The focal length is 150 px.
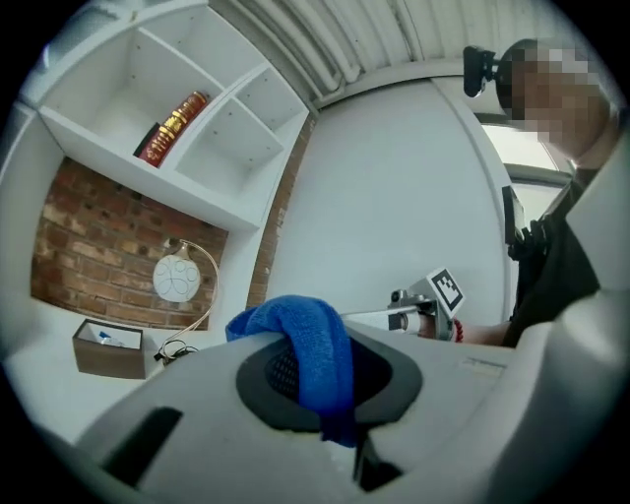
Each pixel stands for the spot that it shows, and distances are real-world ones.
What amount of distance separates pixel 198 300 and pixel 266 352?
0.680 m

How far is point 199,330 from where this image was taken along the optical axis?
47.3 cm

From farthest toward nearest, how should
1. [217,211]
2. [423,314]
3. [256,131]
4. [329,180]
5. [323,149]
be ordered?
[323,149], [329,180], [256,131], [217,211], [423,314]

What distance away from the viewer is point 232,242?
52.9 centimetres

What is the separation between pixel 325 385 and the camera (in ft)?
0.213

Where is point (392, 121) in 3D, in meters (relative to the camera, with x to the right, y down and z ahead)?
(0.454, -0.803, 0.691)

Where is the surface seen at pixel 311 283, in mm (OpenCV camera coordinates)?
(-33, 153, 683)

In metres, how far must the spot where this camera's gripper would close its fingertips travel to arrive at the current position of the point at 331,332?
0.031

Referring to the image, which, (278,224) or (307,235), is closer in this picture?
(307,235)

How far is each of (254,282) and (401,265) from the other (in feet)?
2.315

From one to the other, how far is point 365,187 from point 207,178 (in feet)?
2.284

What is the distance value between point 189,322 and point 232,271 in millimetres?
336

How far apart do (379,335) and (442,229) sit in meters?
0.564

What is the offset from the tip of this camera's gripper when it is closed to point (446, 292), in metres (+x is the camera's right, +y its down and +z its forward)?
(0.169, 0.005, 0.056)

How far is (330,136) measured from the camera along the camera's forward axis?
0.943 m

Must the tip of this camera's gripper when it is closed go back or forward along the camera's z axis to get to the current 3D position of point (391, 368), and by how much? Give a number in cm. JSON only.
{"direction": "back", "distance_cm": 5.8}

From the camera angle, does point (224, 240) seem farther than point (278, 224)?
No

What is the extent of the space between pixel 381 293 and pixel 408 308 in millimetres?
379

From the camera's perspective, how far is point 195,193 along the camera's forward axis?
0.902 feet

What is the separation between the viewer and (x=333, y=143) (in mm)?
899

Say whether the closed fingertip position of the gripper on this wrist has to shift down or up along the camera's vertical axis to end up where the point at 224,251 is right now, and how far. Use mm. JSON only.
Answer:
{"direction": "up", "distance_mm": 52}

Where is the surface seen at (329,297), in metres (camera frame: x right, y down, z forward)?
(0.045, 0.199, 0.617)

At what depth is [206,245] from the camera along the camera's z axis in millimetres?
545

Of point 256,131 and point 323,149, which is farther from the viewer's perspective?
point 323,149

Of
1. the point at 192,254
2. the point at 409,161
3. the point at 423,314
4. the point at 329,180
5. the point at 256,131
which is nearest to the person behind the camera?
the point at 423,314

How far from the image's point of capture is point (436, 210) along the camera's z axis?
47.2cm

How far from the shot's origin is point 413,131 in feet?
1.966
